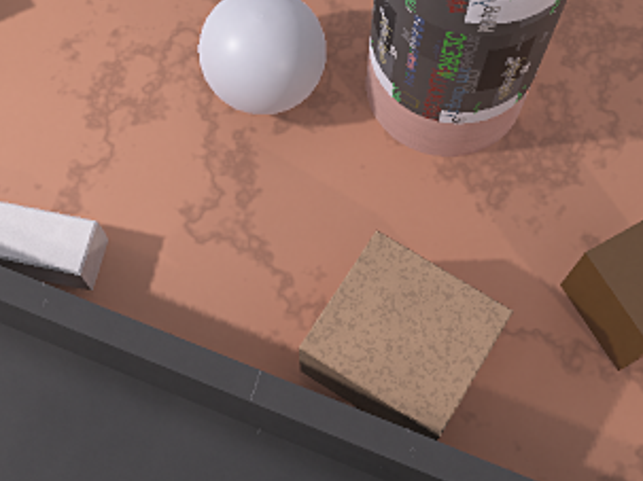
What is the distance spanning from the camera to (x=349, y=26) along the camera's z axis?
55.5 centimetres

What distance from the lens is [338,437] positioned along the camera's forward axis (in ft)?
1.32

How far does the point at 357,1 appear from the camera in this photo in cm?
56.1

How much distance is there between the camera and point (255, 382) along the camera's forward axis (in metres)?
0.41

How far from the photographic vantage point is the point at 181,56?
1.798 ft

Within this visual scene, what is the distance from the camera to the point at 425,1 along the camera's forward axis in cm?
40.3

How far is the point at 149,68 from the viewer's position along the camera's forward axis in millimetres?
545

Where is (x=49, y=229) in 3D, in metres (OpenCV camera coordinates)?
(-0.133, -0.005, 0.481)

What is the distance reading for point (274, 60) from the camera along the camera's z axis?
1.576ft

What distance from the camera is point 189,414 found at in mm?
477
